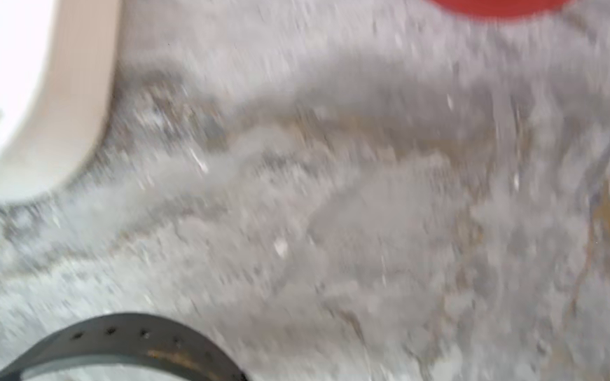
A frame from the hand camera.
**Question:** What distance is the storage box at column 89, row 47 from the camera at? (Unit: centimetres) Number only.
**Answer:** 18.1

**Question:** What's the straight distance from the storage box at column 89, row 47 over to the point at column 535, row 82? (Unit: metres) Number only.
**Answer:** 0.179

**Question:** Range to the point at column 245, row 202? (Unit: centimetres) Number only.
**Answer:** 19.8

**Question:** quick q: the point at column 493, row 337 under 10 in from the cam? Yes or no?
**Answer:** yes

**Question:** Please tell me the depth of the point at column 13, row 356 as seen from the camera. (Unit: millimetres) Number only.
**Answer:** 197

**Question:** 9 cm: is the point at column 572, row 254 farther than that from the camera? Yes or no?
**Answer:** yes

